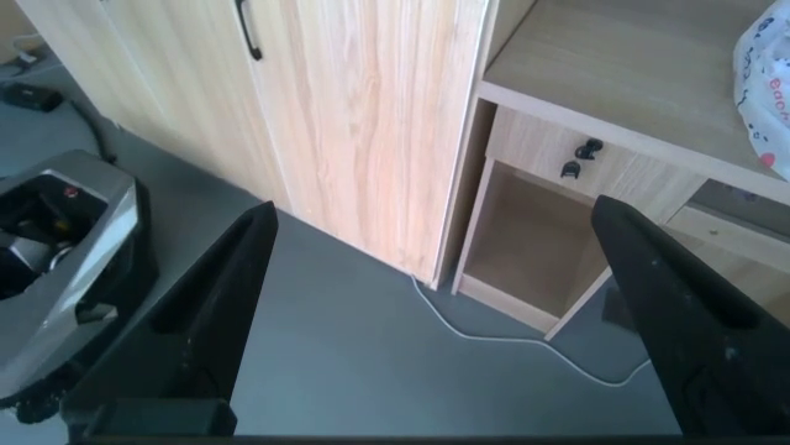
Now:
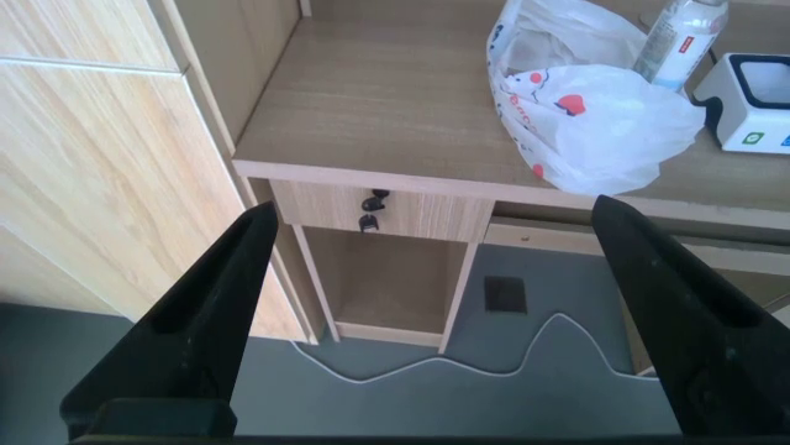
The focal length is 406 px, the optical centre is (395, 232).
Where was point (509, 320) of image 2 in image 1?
[624, 335]
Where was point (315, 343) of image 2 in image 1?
[434, 288]
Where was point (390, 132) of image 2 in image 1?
[622, 95]
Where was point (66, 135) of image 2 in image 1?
[359, 30]
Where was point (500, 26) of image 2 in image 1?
[770, 19]
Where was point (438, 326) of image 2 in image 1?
[557, 311]
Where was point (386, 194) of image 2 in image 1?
[600, 147]
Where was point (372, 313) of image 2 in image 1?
[498, 277]
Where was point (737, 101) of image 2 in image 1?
out of view
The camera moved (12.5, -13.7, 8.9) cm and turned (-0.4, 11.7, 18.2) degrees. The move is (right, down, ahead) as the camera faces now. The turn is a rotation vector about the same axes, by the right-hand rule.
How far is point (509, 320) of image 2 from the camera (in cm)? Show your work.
Same point in image 1: (624, 335)
Lens distortion: small
Without the rotation = (624, 335) rotated by (0.4, -11.7, -18.2) degrees = (543, 266)
Parallax in y = 266 − 320 = -54 px
Pixels from centre = 266 − 232 = 34 px
Depth = (focal length × move down − pixels from centre × move ahead) / parallax = (406 × (-13.7) − 34 × 8.9) / (-54) = (-5562.2 − 302.6) / (-54) = -5864.8 / (-54) = 108.6 cm
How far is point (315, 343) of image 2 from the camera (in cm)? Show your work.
Same point in image 1: (434, 288)
Lens distortion: small
Without the rotation = (434, 288) rotated by (0.4, -11.7, -18.2) degrees = (367, 283)
Parallax in y = 283 − 343 = -60 px
Pixels from centre = 283 − 232 = 51 px
Depth = (focal length × move down − pixels from centre × move ahead) / parallax = (406 × (-13.7) − 51 × 8.9) / (-60) = (-5562.2 − 453.9) / (-60) = -6016.1 / (-60) = 100.3 cm
